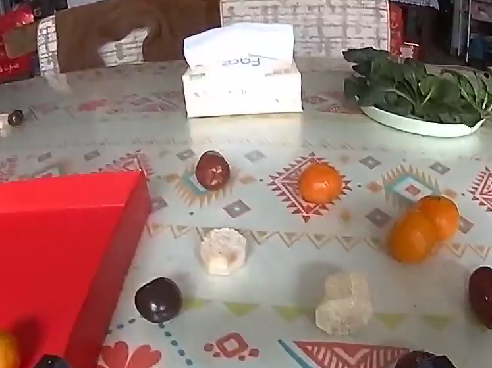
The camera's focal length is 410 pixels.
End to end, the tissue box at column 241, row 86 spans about 138 millimetres.
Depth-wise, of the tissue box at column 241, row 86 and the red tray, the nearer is the red tray.
